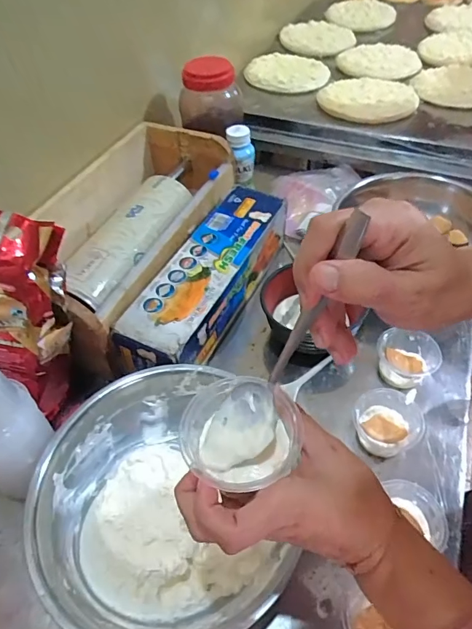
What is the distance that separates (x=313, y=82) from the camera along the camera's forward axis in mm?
1043

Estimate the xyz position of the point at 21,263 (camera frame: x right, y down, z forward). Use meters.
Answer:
(-0.218, -0.052, 0.439)

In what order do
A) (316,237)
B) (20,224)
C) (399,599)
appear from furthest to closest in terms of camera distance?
(20,224) → (399,599) → (316,237)

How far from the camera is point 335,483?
0.254 meters

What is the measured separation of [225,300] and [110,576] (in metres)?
0.337

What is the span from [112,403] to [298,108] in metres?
0.813

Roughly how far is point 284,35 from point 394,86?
512 mm

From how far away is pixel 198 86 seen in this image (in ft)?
2.403

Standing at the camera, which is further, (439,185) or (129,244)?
(439,185)

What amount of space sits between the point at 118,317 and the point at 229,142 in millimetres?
398

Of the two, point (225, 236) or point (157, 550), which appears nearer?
point (157, 550)

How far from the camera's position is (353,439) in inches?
20.93

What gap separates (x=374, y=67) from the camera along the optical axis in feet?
3.555

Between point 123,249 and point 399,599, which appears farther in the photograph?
point 123,249

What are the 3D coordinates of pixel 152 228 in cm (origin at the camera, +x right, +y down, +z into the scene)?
(-12.3, -12.6, 63.1)

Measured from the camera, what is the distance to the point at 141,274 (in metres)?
0.573

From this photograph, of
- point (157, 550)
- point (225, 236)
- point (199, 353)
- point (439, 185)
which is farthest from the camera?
point (439, 185)

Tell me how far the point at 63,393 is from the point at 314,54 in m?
1.169

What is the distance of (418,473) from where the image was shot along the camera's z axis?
0.485 meters

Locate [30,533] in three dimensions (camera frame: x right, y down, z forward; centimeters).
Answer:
(-18.4, 19.7, 38.6)

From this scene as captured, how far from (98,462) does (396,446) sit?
343mm

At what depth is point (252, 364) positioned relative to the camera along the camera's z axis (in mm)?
600

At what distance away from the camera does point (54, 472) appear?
437 millimetres
